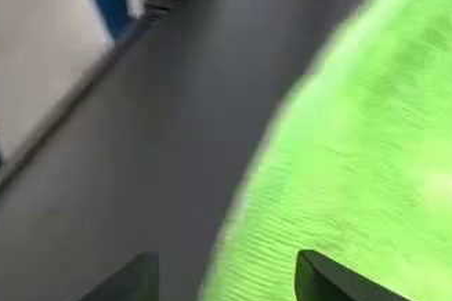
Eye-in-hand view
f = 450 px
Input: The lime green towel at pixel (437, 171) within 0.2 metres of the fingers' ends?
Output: yes
